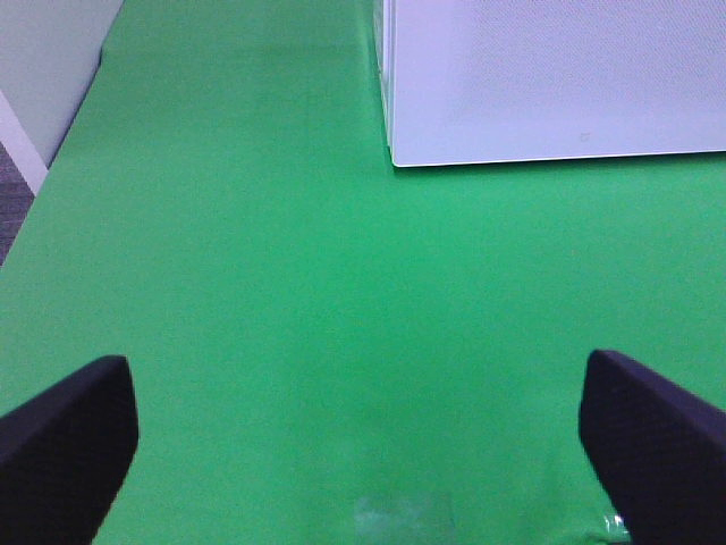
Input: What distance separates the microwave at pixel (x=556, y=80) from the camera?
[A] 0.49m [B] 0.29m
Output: A
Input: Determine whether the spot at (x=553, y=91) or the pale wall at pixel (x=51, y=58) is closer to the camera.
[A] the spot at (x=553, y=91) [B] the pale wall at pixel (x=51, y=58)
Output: A
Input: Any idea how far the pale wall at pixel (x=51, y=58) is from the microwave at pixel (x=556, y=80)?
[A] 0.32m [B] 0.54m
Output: B
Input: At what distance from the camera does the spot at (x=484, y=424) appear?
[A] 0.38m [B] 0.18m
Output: A
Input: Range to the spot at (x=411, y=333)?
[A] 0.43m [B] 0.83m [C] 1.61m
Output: A
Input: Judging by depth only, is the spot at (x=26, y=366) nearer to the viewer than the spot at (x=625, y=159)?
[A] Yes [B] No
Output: A
